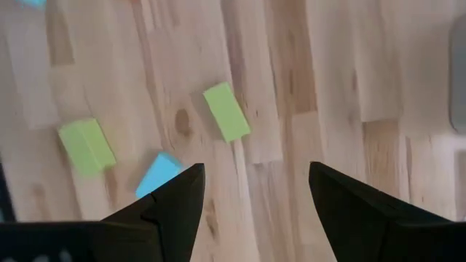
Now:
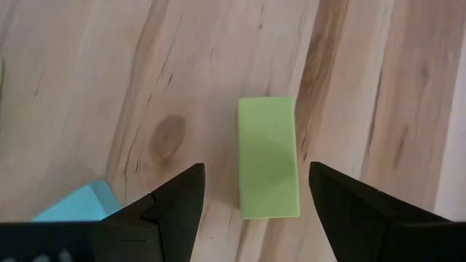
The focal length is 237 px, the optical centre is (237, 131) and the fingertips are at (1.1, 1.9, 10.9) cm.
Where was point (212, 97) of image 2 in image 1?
[191, 91]
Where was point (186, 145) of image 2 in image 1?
[191, 123]
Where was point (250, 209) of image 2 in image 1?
[227, 137]
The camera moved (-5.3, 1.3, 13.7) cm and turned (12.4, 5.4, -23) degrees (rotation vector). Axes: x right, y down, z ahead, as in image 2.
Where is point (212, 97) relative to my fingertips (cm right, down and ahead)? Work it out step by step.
In image 1: (191, 91)
Lens distortion: small
With the camera's turn undone = (191, 91) rotated by (-12.4, -5.4, 23) degrees = (178, 122)
Parallax in x = 178 - 212 = -34 px
Pixels from centre = 178 - 237 = -59 px
Depth = (focal length · move right - pixels from centre · move ahead) / parallax = (237 · (-5.3) - (-59) · 13.7) / (-34) = (-1256.1 - (-808.3)) / (-34) = -447.8 / (-34) = 13.2 cm
Right of the camera = (x - centre x) · depth / focal length = (212 - 237) · 13.2 / 237 = -1.4 cm
Down from the camera = (y - centre y) · depth / focal length = (97 - 131) · 13.2 / 237 = -1.9 cm
From the fingertips = (right, down, depth) - fingertips = (-1.4, -1.9, 13.2) - (1.1, 1.9, 10.9) = (-2.5, -3.8, 2.3) cm
Between the fingers? no
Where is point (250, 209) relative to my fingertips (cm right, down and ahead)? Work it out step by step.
In image 1: (227, 137)
Lens distortion: small
With the camera's turn undone = (227, 137) rotated by (-12.4, -5.4, 23) degrees = (192, 179)
Parallax in x = 192 - 250 = -58 px
Pixels from centre = 192 - 237 = -45 px
Depth = (focal length · move right - pixels from centre · move ahead) / parallax = (237 · (-5.3) - (-45) · 13.7) / (-58) = (-1256.1 - (-616.5)) / (-58) = -639.6 / (-58) = 11.0 cm
Right of the camera = (x - centre x) · depth / focal length = (250 - 237) · 11.0 / 237 = 0.6 cm
Down from the camera = (y - centre y) · depth / focal length = (209 - 131) · 11.0 / 237 = 3.6 cm
From the fingertips = (right, down, depth) - fingertips = (0.6, 3.6, 11.0) - (1.1, 1.9, 10.9) = (-0.5, 1.7, 0.1) cm
Between the fingers? maybe
